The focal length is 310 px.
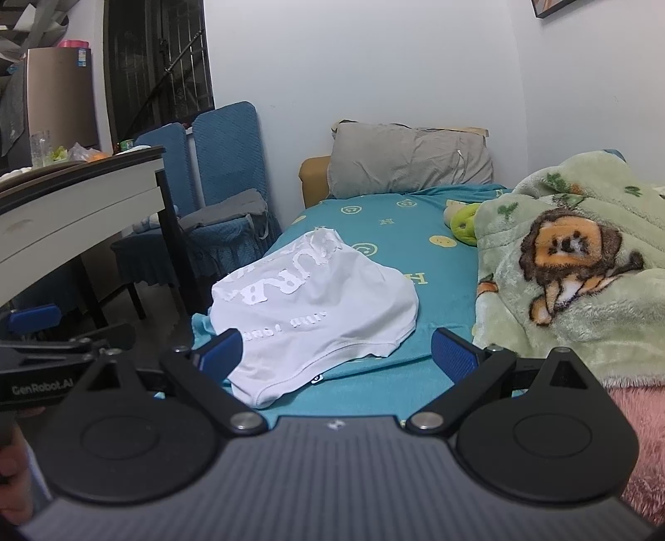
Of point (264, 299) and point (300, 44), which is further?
point (300, 44)

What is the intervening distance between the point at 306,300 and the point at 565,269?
0.38 m

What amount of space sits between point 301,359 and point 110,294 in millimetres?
1896

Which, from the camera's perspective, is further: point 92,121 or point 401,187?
point 92,121

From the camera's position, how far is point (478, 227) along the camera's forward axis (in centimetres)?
54.4

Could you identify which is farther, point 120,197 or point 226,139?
point 226,139

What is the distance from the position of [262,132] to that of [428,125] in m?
0.80

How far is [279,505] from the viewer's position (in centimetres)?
3.5

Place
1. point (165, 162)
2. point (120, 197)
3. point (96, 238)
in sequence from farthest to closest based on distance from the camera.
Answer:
point (165, 162) → point (120, 197) → point (96, 238)

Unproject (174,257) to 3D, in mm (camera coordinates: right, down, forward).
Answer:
(-542, -2, 929)

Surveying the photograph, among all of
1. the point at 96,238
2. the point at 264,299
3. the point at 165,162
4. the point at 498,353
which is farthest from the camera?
the point at 165,162

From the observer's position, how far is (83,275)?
3.601 feet

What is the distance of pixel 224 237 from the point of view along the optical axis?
3.741 feet

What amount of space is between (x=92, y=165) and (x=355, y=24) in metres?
1.26

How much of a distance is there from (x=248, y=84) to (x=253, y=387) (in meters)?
1.46

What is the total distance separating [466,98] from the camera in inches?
47.95

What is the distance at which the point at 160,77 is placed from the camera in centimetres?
142.1

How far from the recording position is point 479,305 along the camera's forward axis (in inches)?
16.99

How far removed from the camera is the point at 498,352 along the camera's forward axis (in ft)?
0.28

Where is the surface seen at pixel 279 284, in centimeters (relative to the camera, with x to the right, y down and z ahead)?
(-9.6, 4.3, 50.6)

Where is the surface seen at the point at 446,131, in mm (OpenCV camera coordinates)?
(462, -537, 1183)

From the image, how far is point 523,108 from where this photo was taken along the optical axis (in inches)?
46.58

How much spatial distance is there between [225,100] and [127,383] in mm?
1639
